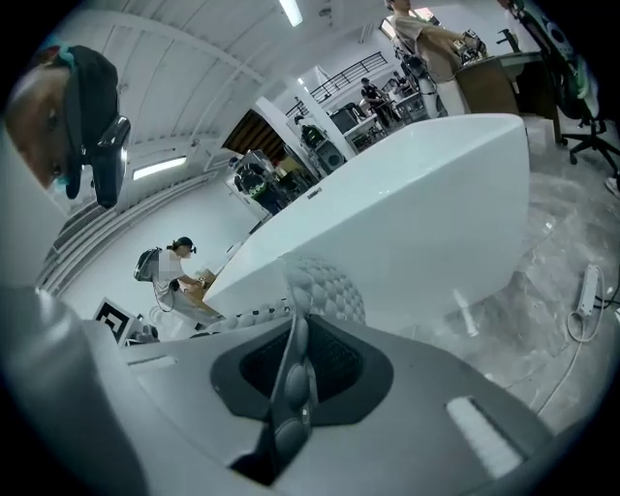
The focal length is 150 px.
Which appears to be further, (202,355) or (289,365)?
(289,365)

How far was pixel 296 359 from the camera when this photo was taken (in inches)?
3.42

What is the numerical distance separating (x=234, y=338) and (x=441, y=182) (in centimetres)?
23.4

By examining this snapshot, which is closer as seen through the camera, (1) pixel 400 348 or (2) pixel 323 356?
(1) pixel 400 348

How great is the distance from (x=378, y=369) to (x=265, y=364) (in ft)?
0.190

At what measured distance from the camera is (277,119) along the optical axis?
2541 millimetres

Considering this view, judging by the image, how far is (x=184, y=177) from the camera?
9.971ft

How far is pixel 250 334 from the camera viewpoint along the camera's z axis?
2.89 inches

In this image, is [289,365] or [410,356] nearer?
[410,356]

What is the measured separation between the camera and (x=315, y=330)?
0.303ft

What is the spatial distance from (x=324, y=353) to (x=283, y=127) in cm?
364.1

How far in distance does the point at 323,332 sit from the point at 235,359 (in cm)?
5.4

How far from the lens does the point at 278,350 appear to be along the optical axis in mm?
76

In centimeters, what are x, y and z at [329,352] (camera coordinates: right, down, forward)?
(1.3, 6.7, 8.0)

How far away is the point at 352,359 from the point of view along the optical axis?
0.064m

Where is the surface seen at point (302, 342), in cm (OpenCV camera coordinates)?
(-0.5, 6.9, 9.4)

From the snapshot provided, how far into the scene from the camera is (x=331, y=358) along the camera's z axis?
7.8 centimetres
